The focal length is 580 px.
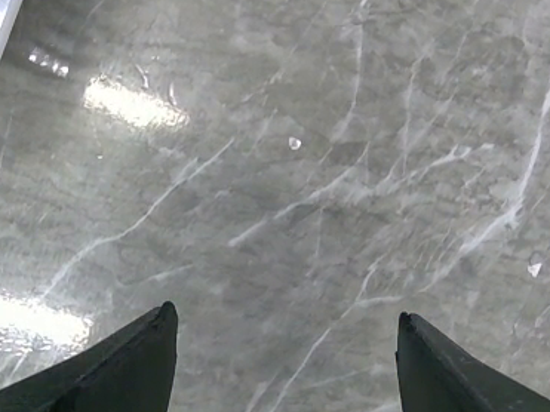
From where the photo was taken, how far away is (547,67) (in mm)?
351

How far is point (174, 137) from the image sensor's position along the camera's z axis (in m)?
0.31

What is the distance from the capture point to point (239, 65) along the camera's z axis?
316 mm

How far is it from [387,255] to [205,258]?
0.11 meters

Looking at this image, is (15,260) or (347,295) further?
(347,295)

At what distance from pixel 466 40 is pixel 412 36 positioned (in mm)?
34

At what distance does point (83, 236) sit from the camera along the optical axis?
0.31 m

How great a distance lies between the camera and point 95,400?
94mm

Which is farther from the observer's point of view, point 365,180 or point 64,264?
point 365,180

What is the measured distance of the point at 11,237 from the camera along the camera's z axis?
0.30m

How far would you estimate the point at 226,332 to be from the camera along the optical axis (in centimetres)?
32.9

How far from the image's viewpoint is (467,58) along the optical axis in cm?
34.0

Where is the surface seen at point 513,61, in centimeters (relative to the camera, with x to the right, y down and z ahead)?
(14.3, -8.6, 34.6)

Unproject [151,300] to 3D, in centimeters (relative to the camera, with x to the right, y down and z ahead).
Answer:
(-6.7, 5.2, 31.9)

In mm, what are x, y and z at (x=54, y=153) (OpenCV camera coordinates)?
(-111, -26, 303)

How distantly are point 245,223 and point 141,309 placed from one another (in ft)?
0.24

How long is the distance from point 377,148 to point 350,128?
20 mm

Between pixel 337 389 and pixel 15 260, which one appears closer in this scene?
pixel 15 260

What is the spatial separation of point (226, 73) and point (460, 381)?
0.819 ft

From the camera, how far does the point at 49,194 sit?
30.5 centimetres

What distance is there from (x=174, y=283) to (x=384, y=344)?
132 mm
